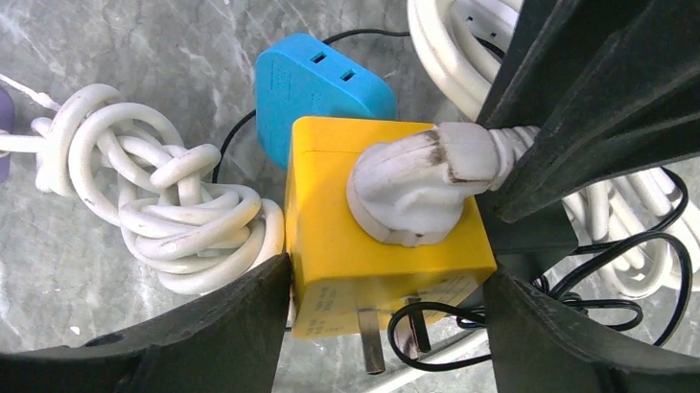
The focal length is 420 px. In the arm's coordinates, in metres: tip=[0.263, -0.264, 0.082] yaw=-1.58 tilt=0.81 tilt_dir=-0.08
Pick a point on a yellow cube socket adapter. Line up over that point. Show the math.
Yellow cube socket adapter: at (360, 276)
Where the gripper would land: (388, 265)
Error right in the image ≈ -0.009 m
Error up in the image ≈ 0.005 m (as if seen from straight overhead; perspective puts the point's pixel below the landing spot)
Image right, in the arm's axes = (cos(yaw), sin(yaw)) = (cos(-1.58), sin(-1.58)) = (-0.009, -1.000)
Image up, in the arm's axes = (-sin(yaw), cos(yaw)) = (1.000, -0.009)
Move = error right × image right + error up × image up = -0.009 × (-0.009, -1.000) + 0.005 × (1.000, -0.009) = (0.005, 0.009) m
New position = tip + move = (0.263, -0.264) + (0.005, 0.009) = (0.268, -0.255) m
Length of the move = √(0.005² + 0.009²) = 0.010 m
Lined up already (within 0.02 m)? 0.010 < 0.02, so yes
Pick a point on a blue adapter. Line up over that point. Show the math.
Blue adapter: at (312, 82)
Where the gripper would land: (388, 265)
Error right in the image ≈ -0.027 m
Error up in the image ≈ 0.065 m
Image right, in the arm's axes = (cos(yaw), sin(yaw)) = (cos(-1.58), sin(-1.58)) = (-0.009, -1.000)
Image up, in the arm's axes = (-sin(yaw), cos(yaw)) = (1.000, -0.009)
Move = error right × image right + error up × image up = -0.027 × (-0.009, -1.000) + 0.065 × (1.000, -0.009) = (0.065, 0.026) m
New position = tip + move = (0.263, -0.264) + (0.065, 0.026) = (0.328, -0.238) m
Length of the move = √(0.065² + 0.026²) = 0.070 m
Lined up already (within 0.02 m)? 0.070 ≥ 0.02, so no
